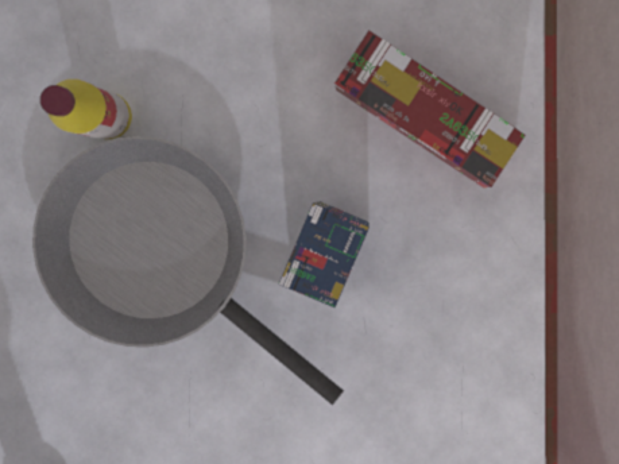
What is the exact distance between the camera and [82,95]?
2.901 ft

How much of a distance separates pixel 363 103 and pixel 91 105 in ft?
0.939

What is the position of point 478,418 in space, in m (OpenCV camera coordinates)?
(0.205, 0.228, 1.014)

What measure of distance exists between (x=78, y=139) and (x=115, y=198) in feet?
0.267

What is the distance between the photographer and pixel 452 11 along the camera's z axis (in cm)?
99.3

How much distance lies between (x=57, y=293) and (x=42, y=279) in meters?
0.022

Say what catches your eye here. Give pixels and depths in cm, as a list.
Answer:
- bottle [86, 109]: 88.8 cm
- box [428, 111]: 93.1 cm

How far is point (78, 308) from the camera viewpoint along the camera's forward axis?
100.8cm

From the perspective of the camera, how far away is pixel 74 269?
3.384ft

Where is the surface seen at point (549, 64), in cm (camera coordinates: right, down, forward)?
(51.3, -36.0, 177.1)

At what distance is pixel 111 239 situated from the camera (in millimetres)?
1028

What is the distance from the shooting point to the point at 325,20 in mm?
1003

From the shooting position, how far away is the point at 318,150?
3.316 ft

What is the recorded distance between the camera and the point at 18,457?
105.1 centimetres

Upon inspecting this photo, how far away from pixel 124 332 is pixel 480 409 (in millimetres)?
432
